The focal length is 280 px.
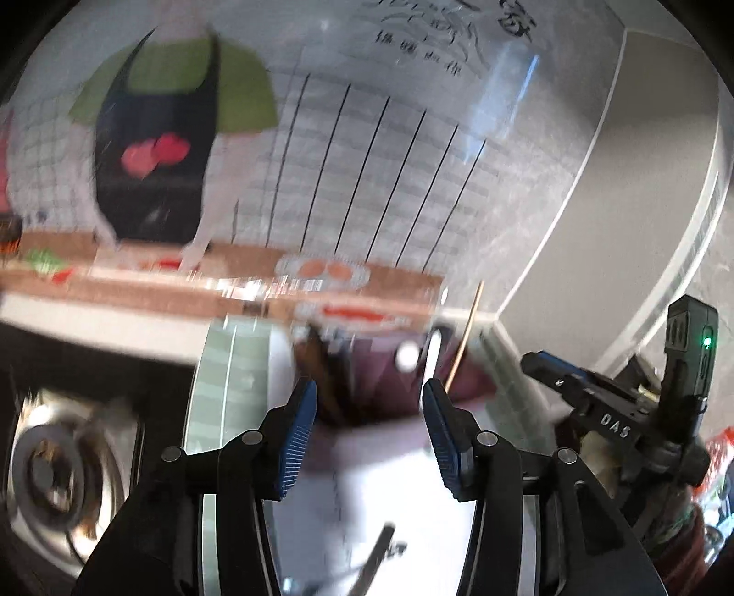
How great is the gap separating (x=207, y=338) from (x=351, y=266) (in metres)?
0.203

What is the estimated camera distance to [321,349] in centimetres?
21.2

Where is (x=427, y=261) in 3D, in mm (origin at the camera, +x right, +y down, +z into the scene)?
(78, -64, 364)

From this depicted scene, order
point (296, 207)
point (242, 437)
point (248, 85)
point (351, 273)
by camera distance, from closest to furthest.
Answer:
point (242, 437)
point (248, 85)
point (296, 207)
point (351, 273)

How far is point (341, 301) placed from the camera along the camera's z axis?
0.373m

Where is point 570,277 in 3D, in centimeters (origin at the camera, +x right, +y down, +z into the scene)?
(29.4, -4.8, 33.1)

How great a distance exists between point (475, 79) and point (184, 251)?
38.3 centimetres

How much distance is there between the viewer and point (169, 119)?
6.96 inches

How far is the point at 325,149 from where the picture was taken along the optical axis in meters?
0.245

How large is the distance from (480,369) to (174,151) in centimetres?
39.4

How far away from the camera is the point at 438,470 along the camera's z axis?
0.281 m

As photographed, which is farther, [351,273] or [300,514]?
[351,273]

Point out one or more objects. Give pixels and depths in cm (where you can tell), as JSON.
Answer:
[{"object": "thin pale bamboo chopstick", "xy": [465, 339]}, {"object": "brown wooden-handled utensil", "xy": [321, 367], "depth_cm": 21.0}, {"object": "white tabletop", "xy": [395, 477], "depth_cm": 26.2}]

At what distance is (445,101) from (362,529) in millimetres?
435

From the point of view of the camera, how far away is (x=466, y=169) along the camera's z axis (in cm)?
28.4

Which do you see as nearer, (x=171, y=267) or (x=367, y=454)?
(x=367, y=454)

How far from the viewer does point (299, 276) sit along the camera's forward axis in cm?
34.0

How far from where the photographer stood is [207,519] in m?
0.163
